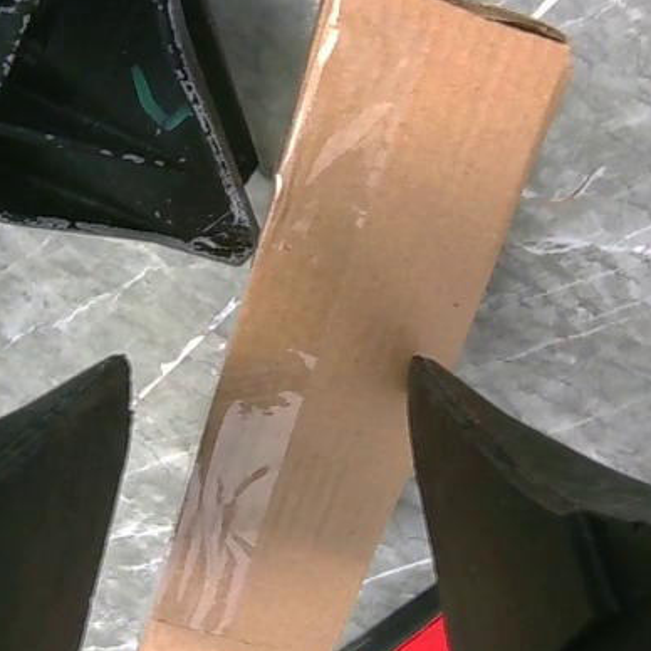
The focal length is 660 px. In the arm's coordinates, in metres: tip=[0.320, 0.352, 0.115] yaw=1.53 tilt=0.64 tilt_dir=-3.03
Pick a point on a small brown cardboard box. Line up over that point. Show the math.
Small brown cardboard box: pixel (430, 101)
Going straight down, the gripper lands at: (268, 371)
Error right in the image ~ 0.033 m
Error up in the image ~ 0.059 m
Image right, in the arm's axes = (cos(yaw), sin(yaw)) = (cos(1.53), sin(1.53)) = (0.041, 0.999)
Image up, in the arm's axes = (-sin(yaw), cos(yaw)) = (-0.999, 0.041)
Move = error right * image right + error up * image up = 0.033 * (0.041, 0.999) + 0.059 * (-0.999, 0.041) = (-0.058, 0.035) m
Goal = tip + move = (0.320, 0.352) + (-0.058, 0.035) = (0.262, 0.387) m
Length of the move = sqrt((-0.058)**2 + 0.035**2) = 0.068 m
Already lined up (within 0.02 m)? 0.068 >= 0.02, so no
